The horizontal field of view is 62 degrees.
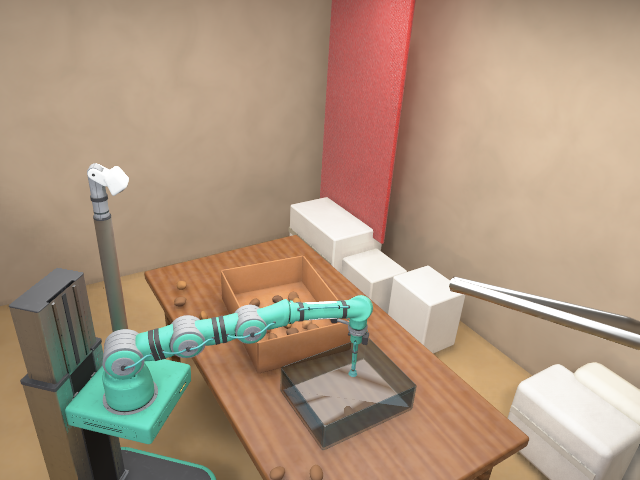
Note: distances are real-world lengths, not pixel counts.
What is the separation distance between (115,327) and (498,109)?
2.318 meters

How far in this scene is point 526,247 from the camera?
3.037m

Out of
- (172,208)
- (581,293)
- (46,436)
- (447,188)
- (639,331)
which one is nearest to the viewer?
(639,331)

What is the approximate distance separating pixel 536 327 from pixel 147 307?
97.55 inches

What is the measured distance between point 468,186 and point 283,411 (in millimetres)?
1979

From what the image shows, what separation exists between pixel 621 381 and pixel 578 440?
1.382 feet

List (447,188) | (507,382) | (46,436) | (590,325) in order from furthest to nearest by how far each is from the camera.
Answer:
1. (447,188)
2. (507,382)
3. (46,436)
4. (590,325)

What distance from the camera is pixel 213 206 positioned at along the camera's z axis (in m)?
4.036

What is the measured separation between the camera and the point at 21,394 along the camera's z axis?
9.373ft

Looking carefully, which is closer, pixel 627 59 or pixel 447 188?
pixel 627 59

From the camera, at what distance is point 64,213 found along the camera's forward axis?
11.354 ft

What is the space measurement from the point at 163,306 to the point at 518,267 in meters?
2.008

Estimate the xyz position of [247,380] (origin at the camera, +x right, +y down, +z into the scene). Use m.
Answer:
(-0.284, 0.550, 2.075)

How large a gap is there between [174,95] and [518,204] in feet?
7.460

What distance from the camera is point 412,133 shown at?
3.643m

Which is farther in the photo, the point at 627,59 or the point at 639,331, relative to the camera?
the point at 627,59

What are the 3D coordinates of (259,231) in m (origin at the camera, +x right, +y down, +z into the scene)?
(-0.499, -0.070, 4.374)

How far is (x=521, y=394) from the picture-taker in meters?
2.576

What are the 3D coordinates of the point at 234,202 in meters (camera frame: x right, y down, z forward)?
(-0.664, -0.291, 4.120)

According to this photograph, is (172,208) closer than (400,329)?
No

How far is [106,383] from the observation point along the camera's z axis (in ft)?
5.423

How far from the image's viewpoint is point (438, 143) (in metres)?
3.453

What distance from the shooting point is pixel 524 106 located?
2.845m
